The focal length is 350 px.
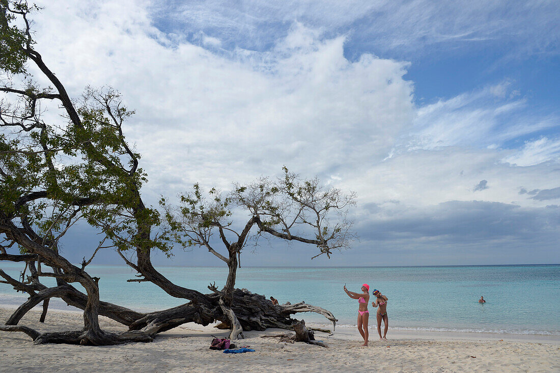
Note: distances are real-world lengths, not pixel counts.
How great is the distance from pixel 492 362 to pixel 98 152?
9766mm

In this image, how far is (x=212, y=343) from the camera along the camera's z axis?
9.45 m

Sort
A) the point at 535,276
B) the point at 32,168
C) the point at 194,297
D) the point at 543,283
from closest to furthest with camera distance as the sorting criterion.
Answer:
the point at 32,168, the point at 194,297, the point at 543,283, the point at 535,276

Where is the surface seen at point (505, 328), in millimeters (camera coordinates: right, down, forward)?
(10192, 6415, 15906)

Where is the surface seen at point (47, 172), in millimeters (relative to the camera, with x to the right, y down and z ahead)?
(-5071, -305, 7672)

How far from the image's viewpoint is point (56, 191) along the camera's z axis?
7434mm

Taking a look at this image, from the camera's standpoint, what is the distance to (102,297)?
2998 cm

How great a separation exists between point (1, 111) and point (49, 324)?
8.56 m

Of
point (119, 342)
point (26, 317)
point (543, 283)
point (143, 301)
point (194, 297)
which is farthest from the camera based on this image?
point (543, 283)

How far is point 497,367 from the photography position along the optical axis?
7.16 metres

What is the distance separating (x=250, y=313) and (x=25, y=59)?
396 inches

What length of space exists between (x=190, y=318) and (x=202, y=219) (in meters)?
3.43

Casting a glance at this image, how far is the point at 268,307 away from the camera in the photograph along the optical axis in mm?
13250

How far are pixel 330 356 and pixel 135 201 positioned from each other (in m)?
6.03

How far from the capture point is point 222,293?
12578 millimetres

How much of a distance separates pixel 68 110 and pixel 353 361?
988 cm

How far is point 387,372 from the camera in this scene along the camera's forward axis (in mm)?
6945

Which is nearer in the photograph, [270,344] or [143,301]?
[270,344]

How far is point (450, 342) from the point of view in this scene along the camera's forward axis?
1122 cm

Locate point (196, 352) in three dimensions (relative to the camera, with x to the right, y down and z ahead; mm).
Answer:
(-2094, 4168, 8844)

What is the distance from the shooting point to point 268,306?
1324 cm

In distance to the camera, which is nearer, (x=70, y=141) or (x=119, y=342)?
(x=70, y=141)

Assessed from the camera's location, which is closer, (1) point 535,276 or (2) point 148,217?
(2) point 148,217
